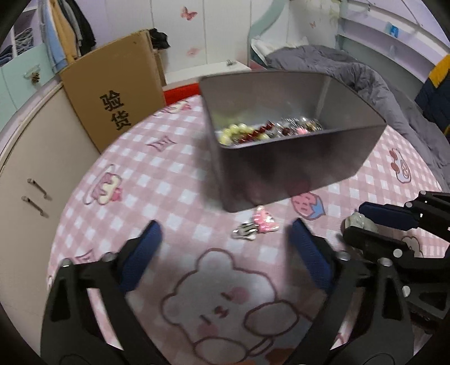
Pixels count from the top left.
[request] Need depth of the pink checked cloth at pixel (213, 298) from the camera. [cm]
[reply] 9.1 cm
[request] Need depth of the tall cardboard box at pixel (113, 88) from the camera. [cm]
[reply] 58.0 cm
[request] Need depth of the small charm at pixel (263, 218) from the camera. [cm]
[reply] 11.9 cm
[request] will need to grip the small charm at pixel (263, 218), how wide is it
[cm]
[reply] 1.3 cm
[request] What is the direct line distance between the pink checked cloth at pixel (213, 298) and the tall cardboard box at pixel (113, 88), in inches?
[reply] 32.8 in
